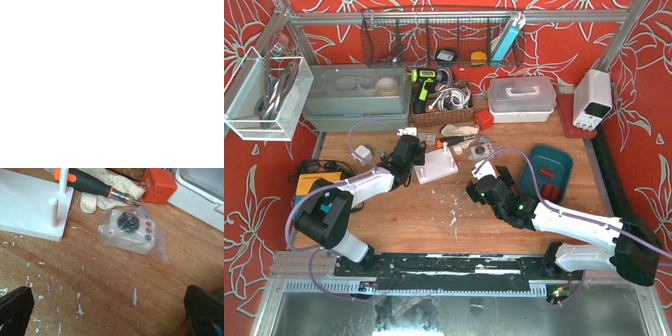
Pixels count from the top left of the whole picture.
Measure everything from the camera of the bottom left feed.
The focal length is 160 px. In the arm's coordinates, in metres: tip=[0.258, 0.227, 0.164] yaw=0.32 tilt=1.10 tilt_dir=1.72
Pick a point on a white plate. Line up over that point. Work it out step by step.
White plate: at (17, 205)
Spot straight below the gripper: (75, 323)
Gap right in the picture ≈ -0.118 m
Gap up in the picture ≈ 0.165 m
Picture right, in the arm's axes = (cos(yaw), sin(yaw)) = (cos(0.32), sin(0.32)) = (0.949, 0.315)
Picture up, in the arm's axes = (-sin(yaw), cos(yaw)) = (-0.315, 0.949)
Move = gap right · picture right + gap up · picture up = -0.118 · (0.949, 0.315) + 0.165 · (-0.315, 0.949) = (-0.164, 0.119) m
Goal = tip + move = (0.258, 0.227) + (-0.164, 0.119) = (0.094, 0.346) m
Length of the move = √((-0.164)² + 0.119²) = 0.203 m
Lined up to begin with (within 0.02 m)? 0.203 ≥ 0.02, so no
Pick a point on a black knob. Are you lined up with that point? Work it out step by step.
Black knob: at (129, 230)
Spot straight below the gripper: (75, 323)
Gap right in the picture ≈ 0.067 m
Gap up in the picture ≈ 0.135 m
Picture right, in the arm's axes = (cos(yaw), sin(yaw)) = (cos(0.32), sin(0.32)) = (0.949, 0.315)
Picture up, in the arm's axes = (-sin(yaw), cos(yaw)) = (-0.315, 0.949)
Move = gap right · picture right + gap up · picture up = 0.067 · (0.949, 0.315) + 0.135 · (-0.315, 0.949) = (0.021, 0.149) m
Goal = tip + move = (0.258, 0.227) + (0.021, 0.149) = (0.279, 0.376) m
Length of the move = √(0.021² + 0.149²) = 0.150 m
Lined up (within 0.02 m)? 0.150 ≥ 0.02, so no
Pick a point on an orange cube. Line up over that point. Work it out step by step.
Orange cube: at (159, 184)
Spot straight below the gripper: (75, 323)
Gap right in the picture ≈ 0.138 m
Gap up in the picture ≈ 0.264 m
Picture right, in the arm's axes = (cos(yaw), sin(yaw)) = (cos(0.32), sin(0.32)) = (0.949, 0.315)
Picture up, in the arm's axes = (-sin(yaw), cos(yaw)) = (-0.315, 0.949)
Move = gap right · picture right + gap up · picture up = 0.138 · (0.949, 0.315) + 0.264 · (-0.315, 0.949) = (0.048, 0.294) m
Goal = tip + move = (0.258, 0.227) + (0.048, 0.294) = (0.306, 0.521) m
Length of the move = √(0.048² + 0.294²) = 0.298 m
Lined up to begin with (within 0.02 m)? 0.298 ≥ 0.02, so no
